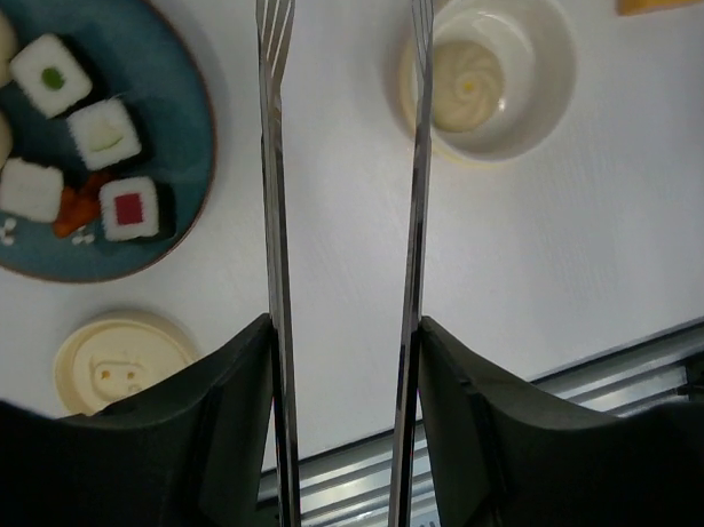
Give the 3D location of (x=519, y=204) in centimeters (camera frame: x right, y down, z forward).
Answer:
(13.7, -4.9, 36.5)

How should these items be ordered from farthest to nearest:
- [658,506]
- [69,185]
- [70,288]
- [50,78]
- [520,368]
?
1. [520,368]
2. [70,288]
3. [69,185]
4. [50,78]
5. [658,506]

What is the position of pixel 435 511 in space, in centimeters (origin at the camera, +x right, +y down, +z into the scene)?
(8.6, 25.5, 45.2)

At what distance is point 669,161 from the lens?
364 millimetres

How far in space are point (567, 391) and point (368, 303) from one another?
215mm

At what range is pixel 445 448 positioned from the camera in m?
0.100

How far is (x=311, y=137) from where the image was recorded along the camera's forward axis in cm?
33.8

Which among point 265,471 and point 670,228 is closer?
point 670,228

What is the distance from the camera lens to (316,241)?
0.362 meters

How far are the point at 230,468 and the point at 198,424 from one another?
0.92 inches

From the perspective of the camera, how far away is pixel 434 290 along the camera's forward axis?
382mm

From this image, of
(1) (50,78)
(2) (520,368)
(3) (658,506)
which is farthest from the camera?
(2) (520,368)

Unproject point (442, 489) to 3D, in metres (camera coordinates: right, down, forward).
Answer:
(0.022, 0.054, 0.105)

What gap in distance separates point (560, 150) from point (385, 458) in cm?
31.9

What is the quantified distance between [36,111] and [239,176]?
14.4 centimetres

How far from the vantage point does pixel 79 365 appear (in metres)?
0.370

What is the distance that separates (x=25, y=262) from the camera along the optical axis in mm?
322

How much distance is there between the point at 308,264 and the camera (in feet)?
1.205

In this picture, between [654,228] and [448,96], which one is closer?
[448,96]

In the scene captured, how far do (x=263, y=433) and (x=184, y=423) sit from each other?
62 mm

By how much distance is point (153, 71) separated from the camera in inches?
11.87

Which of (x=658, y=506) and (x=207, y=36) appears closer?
(x=658, y=506)

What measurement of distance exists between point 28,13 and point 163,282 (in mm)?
200
